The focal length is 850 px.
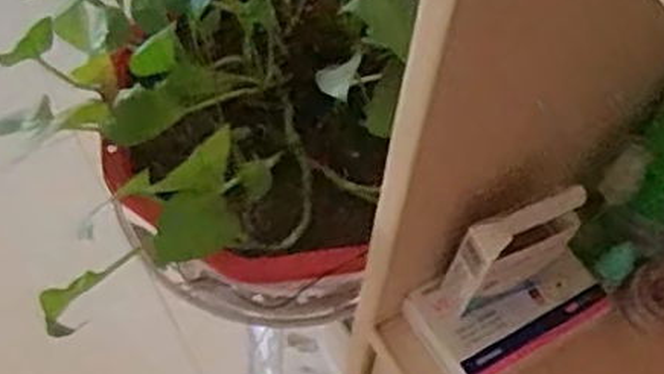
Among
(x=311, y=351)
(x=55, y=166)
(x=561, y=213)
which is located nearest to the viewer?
(x=561, y=213)

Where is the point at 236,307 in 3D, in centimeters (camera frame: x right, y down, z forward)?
(-8.3, 10.5, 73.9)

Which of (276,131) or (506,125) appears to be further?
(276,131)

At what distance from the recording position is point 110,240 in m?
1.789

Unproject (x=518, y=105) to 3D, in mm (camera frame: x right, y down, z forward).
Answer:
(111, -48, 510)

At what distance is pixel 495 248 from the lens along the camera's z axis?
1.579 ft

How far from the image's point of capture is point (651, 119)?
20.00 inches

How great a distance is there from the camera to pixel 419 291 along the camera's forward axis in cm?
56.7

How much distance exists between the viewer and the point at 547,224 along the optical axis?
0.487 meters

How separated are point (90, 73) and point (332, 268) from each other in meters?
0.237

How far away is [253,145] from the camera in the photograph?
665 mm

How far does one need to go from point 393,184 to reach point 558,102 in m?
0.123

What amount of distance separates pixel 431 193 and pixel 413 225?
25mm

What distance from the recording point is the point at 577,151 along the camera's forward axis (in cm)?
52.7

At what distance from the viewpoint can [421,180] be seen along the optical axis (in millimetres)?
539

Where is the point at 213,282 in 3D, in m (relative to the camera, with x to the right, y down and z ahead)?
(-0.100, 0.081, 0.724)

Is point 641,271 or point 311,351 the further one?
point 311,351

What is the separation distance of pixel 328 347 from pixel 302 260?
0.561 meters

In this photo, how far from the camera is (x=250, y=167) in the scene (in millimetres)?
633

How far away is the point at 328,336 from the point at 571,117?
715mm

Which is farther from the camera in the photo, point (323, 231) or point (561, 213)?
point (323, 231)

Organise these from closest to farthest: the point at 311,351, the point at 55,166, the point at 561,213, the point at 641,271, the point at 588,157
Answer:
the point at 561,213 < the point at 588,157 < the point at 641,271 < the point at 311,351 < the point at 55,166

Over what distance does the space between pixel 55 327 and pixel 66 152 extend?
3.682ft
